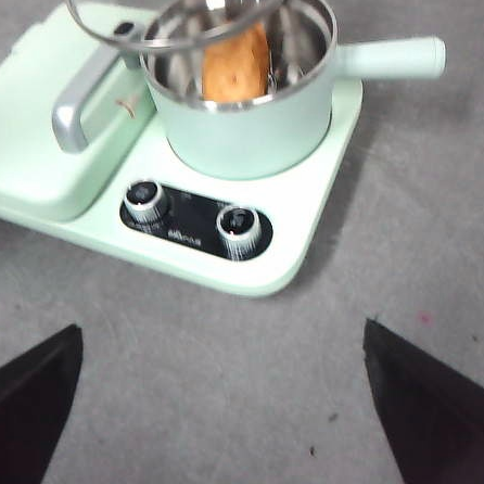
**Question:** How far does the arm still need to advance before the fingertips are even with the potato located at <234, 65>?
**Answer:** About 11.5 in.

